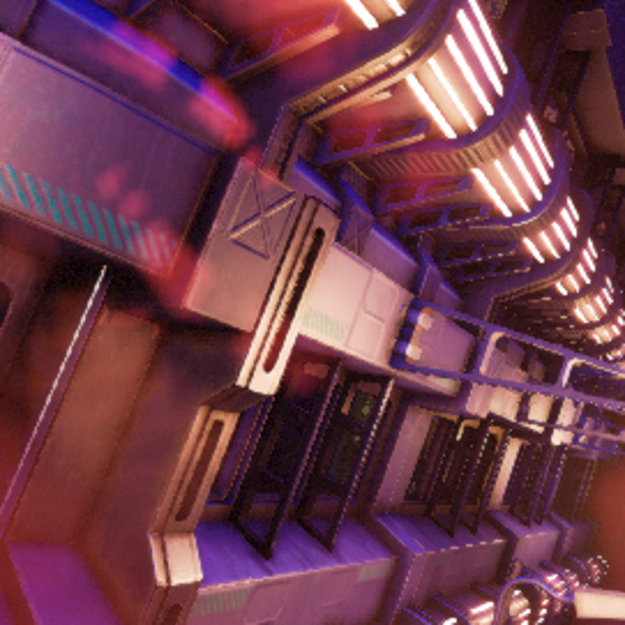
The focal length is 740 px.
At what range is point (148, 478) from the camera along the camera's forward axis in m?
3.86

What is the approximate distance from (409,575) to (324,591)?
174cm

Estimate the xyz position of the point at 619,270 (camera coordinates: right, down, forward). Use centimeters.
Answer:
(660, -111, 1754)

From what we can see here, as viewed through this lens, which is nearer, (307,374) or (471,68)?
(471,68)

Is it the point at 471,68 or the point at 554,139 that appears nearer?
the point at 471,68

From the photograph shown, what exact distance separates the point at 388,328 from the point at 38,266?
3.36 m

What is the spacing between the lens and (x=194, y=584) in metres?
3.98

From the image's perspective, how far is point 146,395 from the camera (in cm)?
398

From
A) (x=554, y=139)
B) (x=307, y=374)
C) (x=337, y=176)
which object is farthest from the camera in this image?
(x=554, y=139)

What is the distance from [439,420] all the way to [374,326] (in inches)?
193

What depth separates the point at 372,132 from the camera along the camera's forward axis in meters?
5.11

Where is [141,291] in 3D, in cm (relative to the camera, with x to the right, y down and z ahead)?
(-83, -11, 351)

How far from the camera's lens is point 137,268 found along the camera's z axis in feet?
10.7

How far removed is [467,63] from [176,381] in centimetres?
261

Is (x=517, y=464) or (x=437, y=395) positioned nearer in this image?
(x=437, y=395)

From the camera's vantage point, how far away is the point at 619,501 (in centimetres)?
2192

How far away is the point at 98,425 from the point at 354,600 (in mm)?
4345

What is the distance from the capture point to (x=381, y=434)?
8388mm

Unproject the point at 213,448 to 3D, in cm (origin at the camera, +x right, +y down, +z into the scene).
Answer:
(-54, 68, 403)

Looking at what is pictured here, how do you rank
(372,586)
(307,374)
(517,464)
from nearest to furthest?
(307,374) < (372,586) < (517,464)

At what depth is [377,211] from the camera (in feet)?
20.6

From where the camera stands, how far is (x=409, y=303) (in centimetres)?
644

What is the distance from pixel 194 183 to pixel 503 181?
3.51m
